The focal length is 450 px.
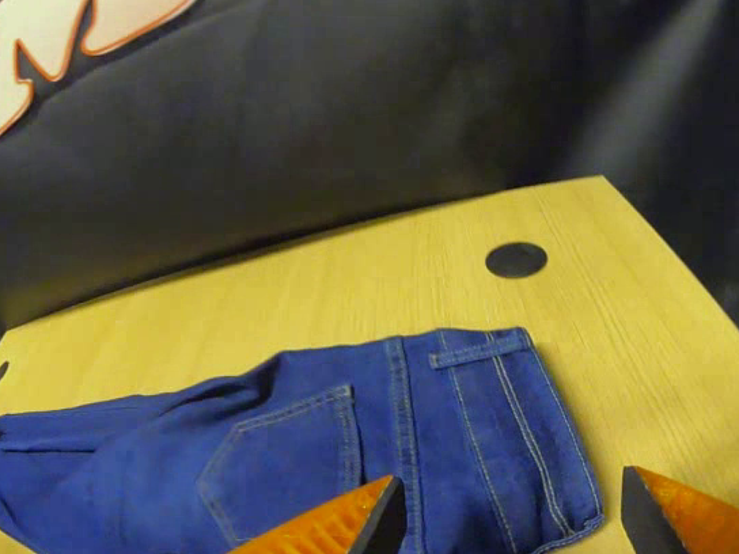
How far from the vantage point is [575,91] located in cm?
40.2

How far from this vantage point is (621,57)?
0.374 metres

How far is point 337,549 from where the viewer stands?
0.097 metres

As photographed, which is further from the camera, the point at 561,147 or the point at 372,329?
the point at 561,147

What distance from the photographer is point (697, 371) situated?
0.221m

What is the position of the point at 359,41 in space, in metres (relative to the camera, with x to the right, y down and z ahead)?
(-0.028, -0.255, 0.372)

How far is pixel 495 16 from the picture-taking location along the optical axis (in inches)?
13.85

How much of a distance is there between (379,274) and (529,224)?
0.159 m

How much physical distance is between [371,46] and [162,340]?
1.303 feet

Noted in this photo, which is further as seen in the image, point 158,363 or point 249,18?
point 158,363

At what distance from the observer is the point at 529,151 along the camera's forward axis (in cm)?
44.7

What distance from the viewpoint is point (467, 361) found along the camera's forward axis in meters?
0.252

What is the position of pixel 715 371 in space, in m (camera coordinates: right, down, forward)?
(0.219, 0.070, 0.214)

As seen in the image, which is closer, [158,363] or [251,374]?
[251,374]

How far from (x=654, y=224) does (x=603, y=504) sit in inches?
18.35

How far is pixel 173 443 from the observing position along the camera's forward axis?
0.283m

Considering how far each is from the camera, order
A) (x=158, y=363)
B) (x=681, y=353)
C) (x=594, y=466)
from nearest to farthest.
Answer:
1. (x=594, y=466)
2. (x=681, y=353)
3. (x=158, y=363)

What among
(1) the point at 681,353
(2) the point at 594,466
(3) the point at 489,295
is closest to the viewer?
(2) the point at 594,466

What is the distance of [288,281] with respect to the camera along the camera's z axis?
45.5 cm

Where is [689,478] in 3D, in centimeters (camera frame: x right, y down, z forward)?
(16.4, 12.7, 16.7)

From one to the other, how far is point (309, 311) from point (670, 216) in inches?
18.77

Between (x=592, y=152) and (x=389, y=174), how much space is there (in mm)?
237

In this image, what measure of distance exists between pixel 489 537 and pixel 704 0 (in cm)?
63.2
